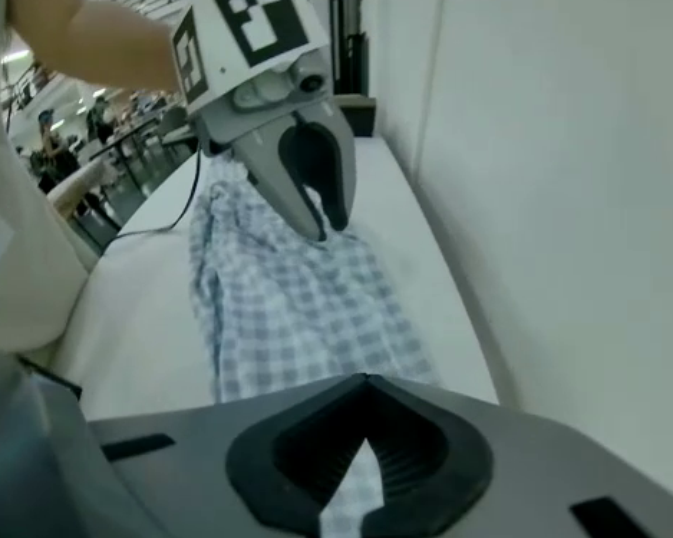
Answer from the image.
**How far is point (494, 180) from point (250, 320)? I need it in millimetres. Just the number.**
346

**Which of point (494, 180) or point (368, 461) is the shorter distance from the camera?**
point (368, 461)

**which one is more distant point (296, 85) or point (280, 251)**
point (280, 251)

